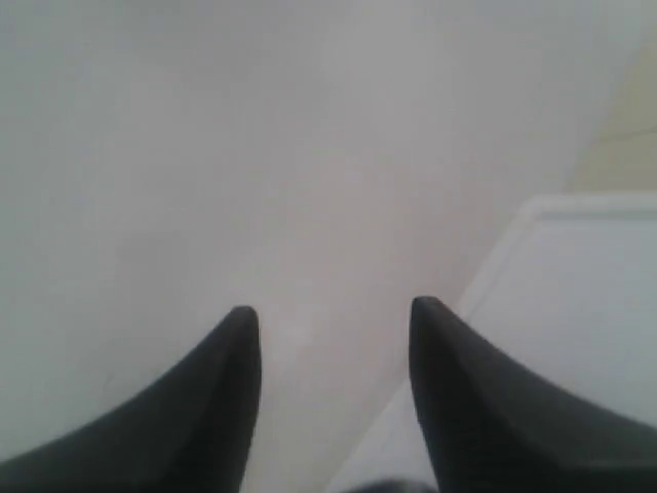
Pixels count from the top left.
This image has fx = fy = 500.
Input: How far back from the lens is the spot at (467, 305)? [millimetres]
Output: The camera is 417 mm from the spot at (467, 305).
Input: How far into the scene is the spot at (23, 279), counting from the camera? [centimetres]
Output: 27.4 cm.
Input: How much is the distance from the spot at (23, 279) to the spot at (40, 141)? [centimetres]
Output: The distance is about 7.5 cm.
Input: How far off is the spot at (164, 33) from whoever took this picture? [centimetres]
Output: Approximately 29.9 cm.
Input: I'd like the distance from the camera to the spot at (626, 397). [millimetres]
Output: 276 mm, roughly.
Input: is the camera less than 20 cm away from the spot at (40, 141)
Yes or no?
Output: no
